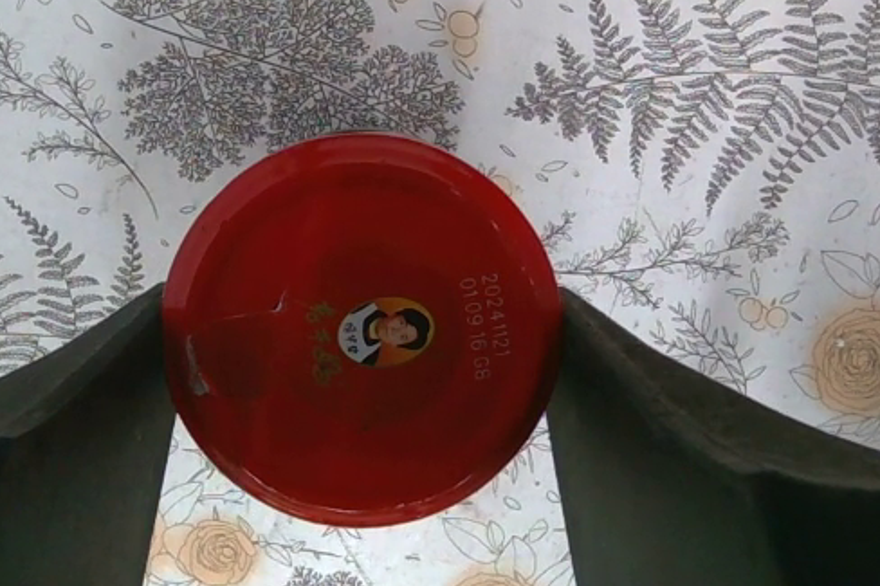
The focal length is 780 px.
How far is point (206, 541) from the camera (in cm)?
28.7
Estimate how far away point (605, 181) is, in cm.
28.1
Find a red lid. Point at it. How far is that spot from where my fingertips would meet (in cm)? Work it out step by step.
Where the fingertips would meet: pixel (364, 306), depth ≈ 14.9 cm
Red lid: pixel (361, 303), depth ≈ 12.2 cm
Ahead = object depth − fingertip depth = 12.2 − 14.9 = -2.7 cm
Right of the fingertips ≈ 0.0 cm
Down from the fingertips ≈ -0.4 cm
Total distance = √(ahead² + right² + down²) = √((-2.7)² + 0.0² + (-0.4)²) = 2.7 cm
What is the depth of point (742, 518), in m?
0.065
